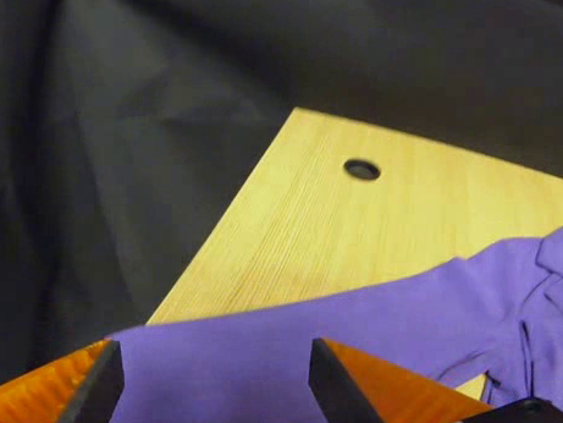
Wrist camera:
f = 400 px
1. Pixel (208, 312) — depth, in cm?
35.8 cm
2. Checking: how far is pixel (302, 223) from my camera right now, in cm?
48.2 cm
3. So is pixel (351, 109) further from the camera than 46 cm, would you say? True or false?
true
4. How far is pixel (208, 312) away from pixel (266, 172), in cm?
26.8 cm
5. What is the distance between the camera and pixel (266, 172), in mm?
558 mm
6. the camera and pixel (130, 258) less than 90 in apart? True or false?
true
